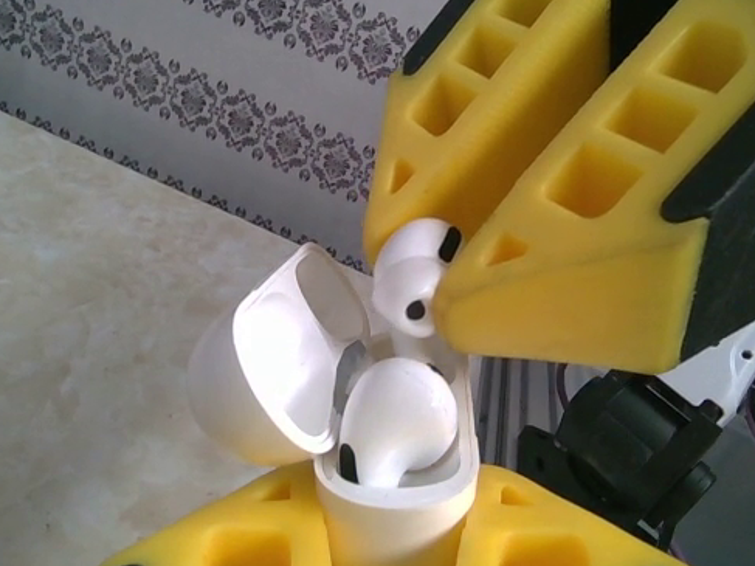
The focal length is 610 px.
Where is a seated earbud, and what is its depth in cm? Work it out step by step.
Pixel: (402, 416)
Edge pixels: (341, 422), (456, 422)
Span in pixels = 456 - 341 = 115 px
True span ≈ 1.5 cm
Distance from the camera = focal length × true span / span in pixels = 610 × 1.5 / 115 = 8.0 cm
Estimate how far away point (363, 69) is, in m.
0.636
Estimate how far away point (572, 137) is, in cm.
8.8
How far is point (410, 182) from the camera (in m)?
0.103
